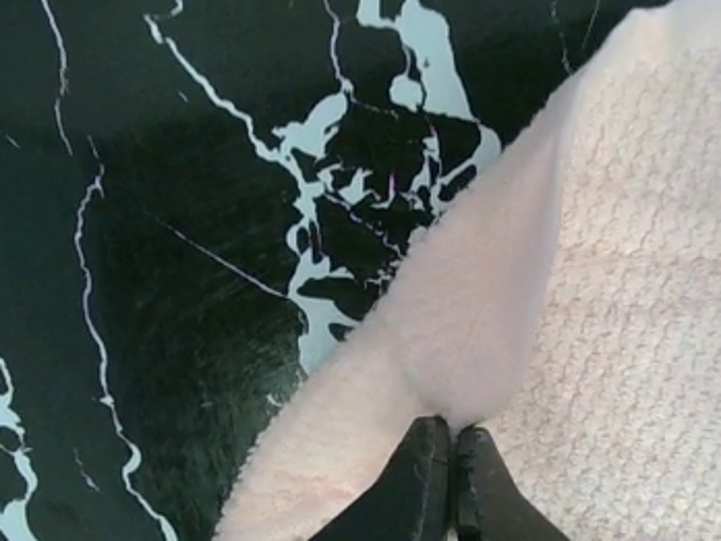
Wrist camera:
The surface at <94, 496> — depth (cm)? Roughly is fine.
22cm
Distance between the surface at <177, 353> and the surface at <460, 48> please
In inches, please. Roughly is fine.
4in
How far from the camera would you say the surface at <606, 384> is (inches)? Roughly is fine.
7in
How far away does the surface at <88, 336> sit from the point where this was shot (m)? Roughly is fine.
0.21m
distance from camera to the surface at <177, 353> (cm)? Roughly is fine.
21cm
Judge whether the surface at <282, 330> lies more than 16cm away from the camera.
yes
